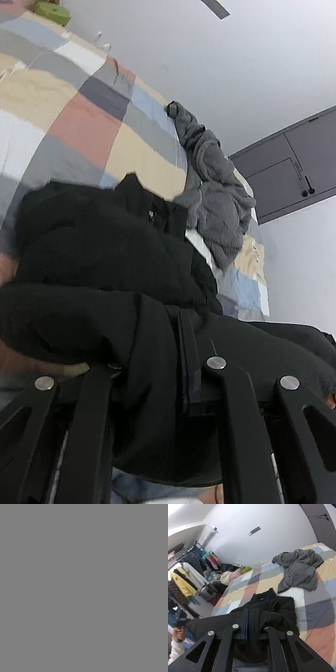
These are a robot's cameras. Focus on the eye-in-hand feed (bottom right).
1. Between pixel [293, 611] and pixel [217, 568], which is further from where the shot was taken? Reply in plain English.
It's pixel [217, 568].
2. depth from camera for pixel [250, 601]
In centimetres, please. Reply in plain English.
The depth is 64.7 centimetres.
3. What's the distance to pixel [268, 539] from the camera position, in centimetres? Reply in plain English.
Depth: 160.2 centimetres.
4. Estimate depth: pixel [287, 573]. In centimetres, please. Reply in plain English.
Depth: 60.2 centimetres.
